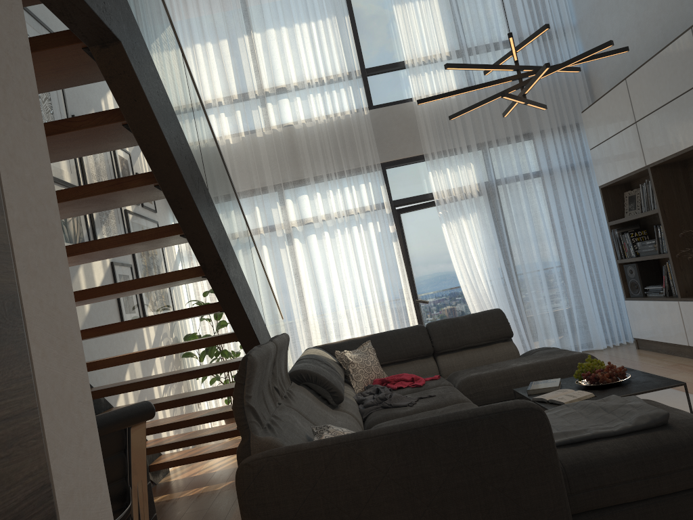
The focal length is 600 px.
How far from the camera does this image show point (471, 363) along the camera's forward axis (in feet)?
15.3

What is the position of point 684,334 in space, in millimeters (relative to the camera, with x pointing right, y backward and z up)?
(2876, -5107, -631)

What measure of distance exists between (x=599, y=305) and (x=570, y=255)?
61 centimetres

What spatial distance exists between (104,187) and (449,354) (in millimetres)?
3172

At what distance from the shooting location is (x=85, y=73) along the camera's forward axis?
80.8 inches

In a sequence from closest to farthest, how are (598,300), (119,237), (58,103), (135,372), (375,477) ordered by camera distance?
(375,477) < (119,237) < (58,103) < (135,372) < (598,300)

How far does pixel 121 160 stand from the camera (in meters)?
5.28

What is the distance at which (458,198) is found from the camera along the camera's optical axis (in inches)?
254

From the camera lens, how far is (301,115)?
21.9ft

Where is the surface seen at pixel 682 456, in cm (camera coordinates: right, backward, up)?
(116, -207, -67)

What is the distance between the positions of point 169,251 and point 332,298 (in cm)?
177

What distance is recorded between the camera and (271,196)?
6.47 m

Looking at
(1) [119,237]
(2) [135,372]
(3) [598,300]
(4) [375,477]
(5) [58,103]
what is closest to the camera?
(4) [375,477]

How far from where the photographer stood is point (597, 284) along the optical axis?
21.5 feet

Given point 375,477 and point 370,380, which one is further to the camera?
point 370,380

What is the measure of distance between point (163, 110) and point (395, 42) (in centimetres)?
527

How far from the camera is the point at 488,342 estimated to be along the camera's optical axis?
4755mm

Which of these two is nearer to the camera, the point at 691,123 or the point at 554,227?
the point at 691,123

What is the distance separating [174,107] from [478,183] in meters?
4.52

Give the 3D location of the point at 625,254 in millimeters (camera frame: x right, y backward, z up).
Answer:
(2761, -5936, 50)

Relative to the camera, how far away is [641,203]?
592 cm

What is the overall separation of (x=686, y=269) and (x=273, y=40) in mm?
4795

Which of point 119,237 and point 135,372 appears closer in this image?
point 119,237
